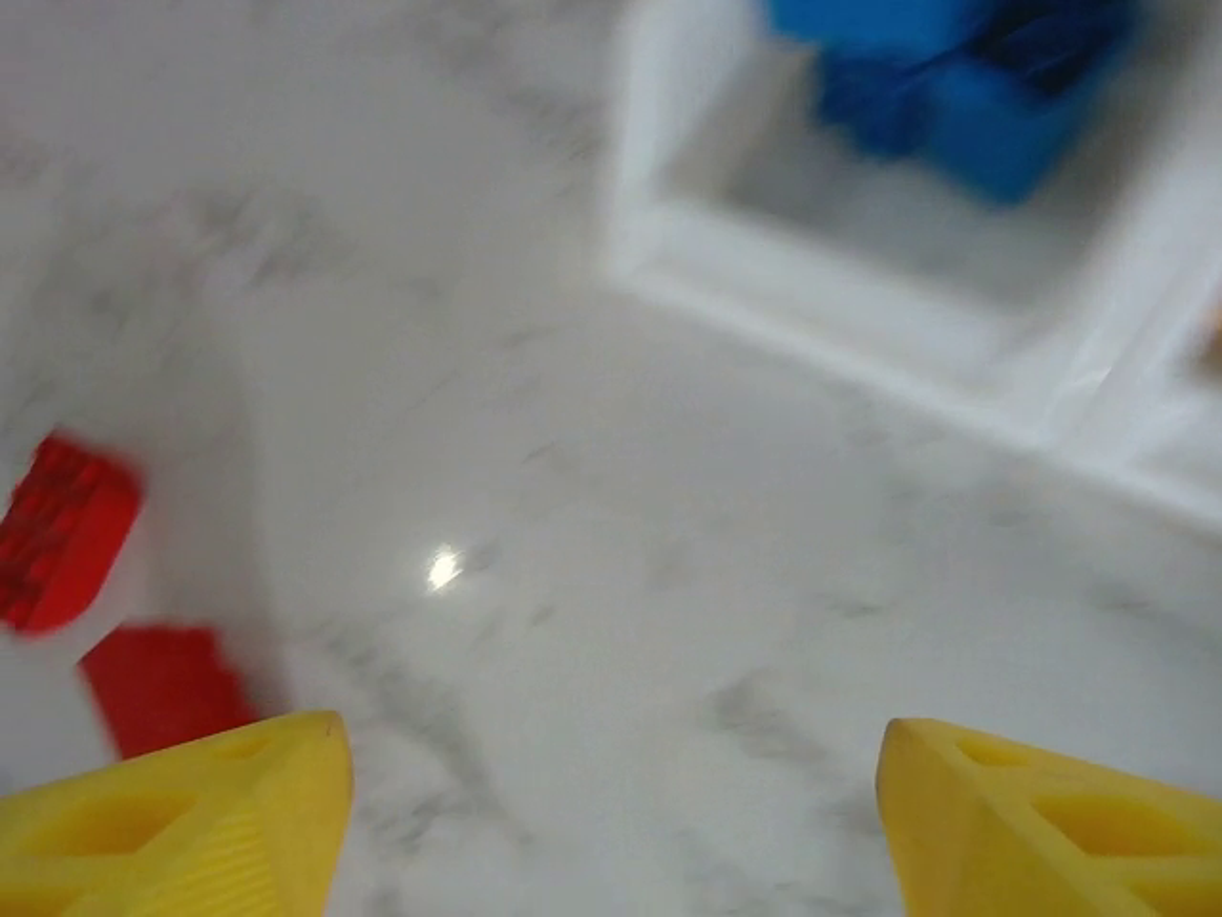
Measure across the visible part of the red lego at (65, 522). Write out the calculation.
Physical size ~ 6.0 cm
Edges: (12, 629), (99, 455)
Apparent size = sqrt((99 - 12)**2 + (629 - 455)**2) = 195 px
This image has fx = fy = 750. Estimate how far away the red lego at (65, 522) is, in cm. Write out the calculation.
Distance from the camera = focal length * physical size / apparent size = 750 * 6.0 / 195 = 23.1 cm
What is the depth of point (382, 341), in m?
0.253
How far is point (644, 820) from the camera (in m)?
0.195
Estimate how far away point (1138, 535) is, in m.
0.183
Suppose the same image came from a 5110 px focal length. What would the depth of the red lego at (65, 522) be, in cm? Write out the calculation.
Distance from the camera = focal length * physical size / apparent size = 5110 * 6.0 / 195 = 157.2 cm
